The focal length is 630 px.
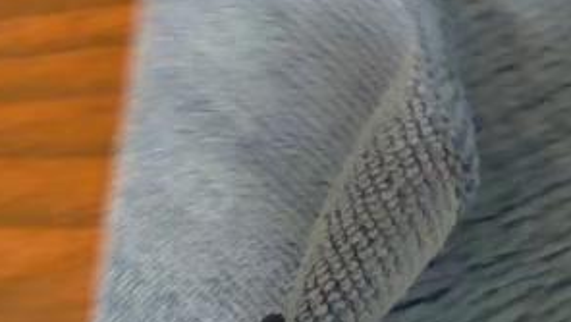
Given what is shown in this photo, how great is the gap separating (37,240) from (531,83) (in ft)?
0.349

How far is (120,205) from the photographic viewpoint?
0.130 metres

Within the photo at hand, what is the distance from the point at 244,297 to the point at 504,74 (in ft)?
0.203

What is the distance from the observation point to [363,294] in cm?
10.9

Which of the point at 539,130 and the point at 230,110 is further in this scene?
the point at 230,110

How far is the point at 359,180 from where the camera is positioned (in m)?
0.112

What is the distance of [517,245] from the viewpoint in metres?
0.103

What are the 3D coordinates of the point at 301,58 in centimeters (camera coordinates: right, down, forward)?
(0.3, -2.0, 11.8)

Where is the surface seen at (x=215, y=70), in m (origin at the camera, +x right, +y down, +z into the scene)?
(-0.014, -0.018, 0.124)

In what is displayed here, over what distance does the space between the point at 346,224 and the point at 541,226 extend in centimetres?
3.3

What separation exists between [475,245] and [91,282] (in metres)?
0.079

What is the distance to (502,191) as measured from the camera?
0.341 feet

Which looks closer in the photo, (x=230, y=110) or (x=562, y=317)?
(x=562, y=317)

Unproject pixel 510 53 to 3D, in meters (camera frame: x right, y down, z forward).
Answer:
(0.038, -0.018, 0.105)

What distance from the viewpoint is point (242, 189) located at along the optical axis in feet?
0.397

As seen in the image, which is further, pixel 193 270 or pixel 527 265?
pixel 193 270

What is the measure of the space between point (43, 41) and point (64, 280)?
5.3cm

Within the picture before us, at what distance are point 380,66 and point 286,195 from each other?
0.097ft

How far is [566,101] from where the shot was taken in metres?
0.101

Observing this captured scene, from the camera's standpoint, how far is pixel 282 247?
118mm

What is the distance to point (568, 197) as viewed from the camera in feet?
0.330
